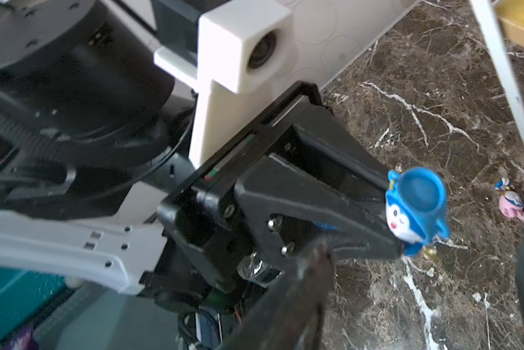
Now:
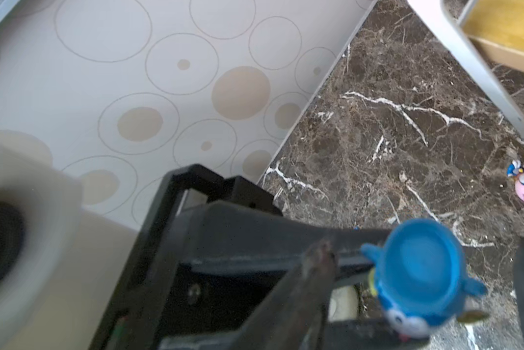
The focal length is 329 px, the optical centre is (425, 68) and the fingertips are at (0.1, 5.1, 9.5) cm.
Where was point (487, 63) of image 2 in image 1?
[505, 42]
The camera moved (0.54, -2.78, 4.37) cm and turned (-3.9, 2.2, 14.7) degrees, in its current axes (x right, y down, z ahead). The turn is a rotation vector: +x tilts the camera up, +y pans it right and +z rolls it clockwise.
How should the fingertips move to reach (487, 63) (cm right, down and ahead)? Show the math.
Same point in image 1: (505, 42)
Lens distortion: small
Without the rotation = (505, 42) rotated by (3.9, -2.2, -14.7) degrees = (481, 2)
Disparity in y = 2 - 63 = -61 px
Pixels from centre = 2 - 68 = -66 px
Depth = (focal length · move down - pixels from centre · move ahead) / disparity = (329 · (-2.78) - (-66) · 4.37) / (-61) = (-914.62 - (-288.42)) / (-61) = -626.2 / (-61) = 10.3 cm
Right of the camera = (x - centre x) · depth / focal length = (487 - 425) · 10.3 / 329 = 1.9 cm
Down from the camera = (y - centre y) · depth / focal length = (63 - 68) · 10.3 / 329 = -0.2 cm
From the fingertips = (right, down, depth) - fingertips = (1.9, -0.2, 10.3) - (0.1, 5.1, 9.5) = (1.8, -5.3, 0.8) cm
Would closing now pinch that exact spot? no
